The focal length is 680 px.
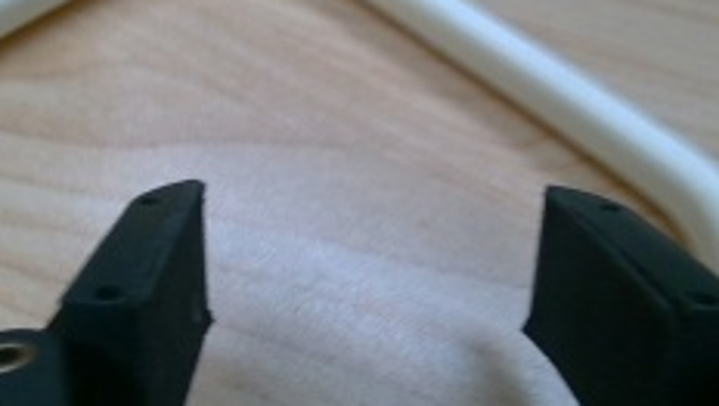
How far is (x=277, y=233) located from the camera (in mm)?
130

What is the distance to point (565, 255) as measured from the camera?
0.295 ft

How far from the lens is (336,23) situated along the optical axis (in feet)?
0.531

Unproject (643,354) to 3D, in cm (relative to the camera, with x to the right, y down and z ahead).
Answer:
(3.0, 1.6, 7.3)

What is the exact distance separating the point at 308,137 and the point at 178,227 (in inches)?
2.55

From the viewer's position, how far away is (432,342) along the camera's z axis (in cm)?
12.1

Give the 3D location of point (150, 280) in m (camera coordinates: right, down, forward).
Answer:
(-0.022, 0.008, 0.069)

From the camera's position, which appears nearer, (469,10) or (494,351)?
(494,351)

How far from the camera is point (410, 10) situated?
0.513ft

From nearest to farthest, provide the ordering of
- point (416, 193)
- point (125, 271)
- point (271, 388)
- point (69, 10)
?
1. point (125, 271)
2. point (271, 388)
3. point (416, 193)
4. point (69, 10)

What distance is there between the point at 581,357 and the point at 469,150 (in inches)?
2.54

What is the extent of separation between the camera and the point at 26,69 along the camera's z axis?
5.91 inches

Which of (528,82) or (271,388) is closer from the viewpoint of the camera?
(271,388)

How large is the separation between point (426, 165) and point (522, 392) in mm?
48

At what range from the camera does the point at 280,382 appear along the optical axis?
0.115 metres

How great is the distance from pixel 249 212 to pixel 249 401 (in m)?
0.037

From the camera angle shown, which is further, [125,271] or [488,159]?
[488,159]

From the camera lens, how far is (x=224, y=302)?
0.122 metres

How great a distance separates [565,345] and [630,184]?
6.2 cm

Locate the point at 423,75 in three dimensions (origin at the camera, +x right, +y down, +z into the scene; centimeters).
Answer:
(1.4, -2.9, 15.4)

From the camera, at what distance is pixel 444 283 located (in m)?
0.127

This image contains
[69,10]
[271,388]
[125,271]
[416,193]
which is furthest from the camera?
[69,10]
